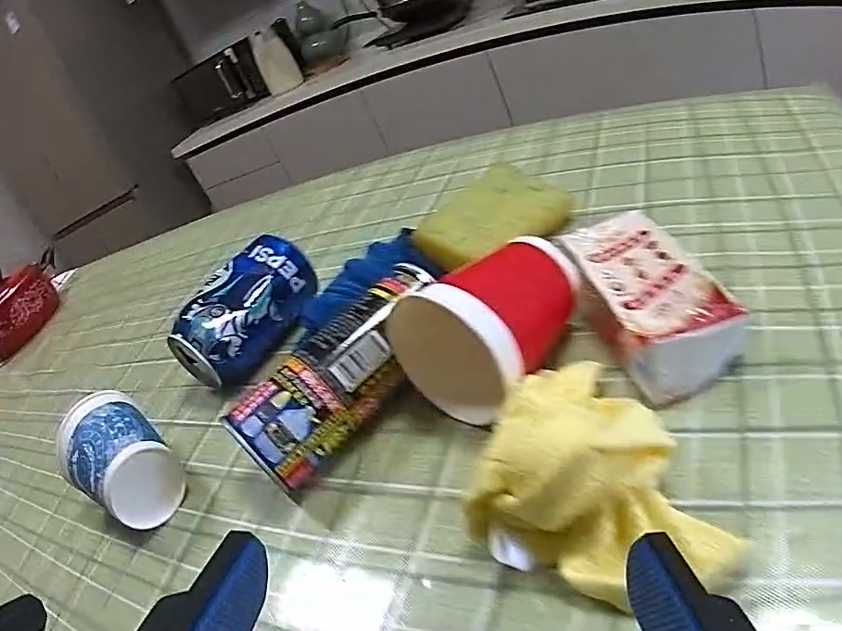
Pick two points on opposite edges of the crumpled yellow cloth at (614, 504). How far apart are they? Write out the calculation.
True span ≈ 6.9 cm
Edges: (574, 592), (656, 414)
Apparent span = √((656 - 574)² + (592 - 414)²) = 196 px
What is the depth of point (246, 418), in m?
0.260
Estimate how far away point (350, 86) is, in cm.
164.4
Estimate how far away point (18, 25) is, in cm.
140.8
